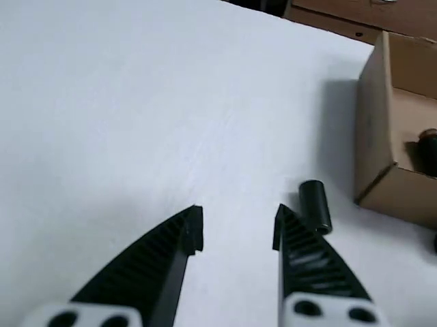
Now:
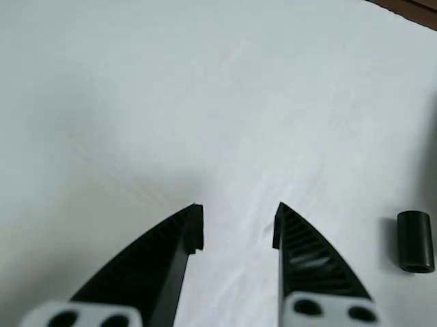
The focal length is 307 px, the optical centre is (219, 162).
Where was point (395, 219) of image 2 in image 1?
[296, 190]
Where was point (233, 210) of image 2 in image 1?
[147, 209]
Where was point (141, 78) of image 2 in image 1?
[47, 102]
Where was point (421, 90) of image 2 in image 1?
[315, 80]
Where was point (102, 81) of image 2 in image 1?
[7, 110]
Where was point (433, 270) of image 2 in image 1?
[331, 229]
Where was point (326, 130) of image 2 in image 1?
[232, 125]
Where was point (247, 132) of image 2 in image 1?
[158, 137]
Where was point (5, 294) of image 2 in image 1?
out of view
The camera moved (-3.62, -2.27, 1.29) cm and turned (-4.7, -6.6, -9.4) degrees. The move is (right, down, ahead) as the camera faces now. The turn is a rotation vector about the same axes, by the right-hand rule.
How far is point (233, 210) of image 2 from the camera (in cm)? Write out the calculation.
In image 1: (147, 209)
Lens distortion: small
Corrected for the turn = (147, 209) rotated by (4.7, 6.6, 9.4) degrees = (179, 174)
Disparity in x = 179 - 233 = -54 px
Pixels from centre = 179 - 219 = -40 px
Depth = (focal length * move right - pixels from centre * move ahead) / disparity = (307 * (-3.62) - (-40) * 1.29) / (-54) = (-1111.34 - (-51.6)) / (-54) = -1059.74 / (-54) = 19.6 cm
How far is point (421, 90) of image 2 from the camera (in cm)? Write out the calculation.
In image 1: (315, 80)
Lens distortion: small
Corrected for the turn = (315, 80) rotated by (4.7, 6.6, 9.4) degrees = (374, 69)
Disparity in x = 374 - 421 = -47 px
Pixels from centre = 374 - 219 = 155 px
Depth = (focal length * move right - pixels from centre * move ahead) / disparity = (307 * (-3.62) - 155 * 1.29) / (-47) = (-1111.34 - 199.95) / (-47) = -1311.29 / (-47) = 27.9 cm
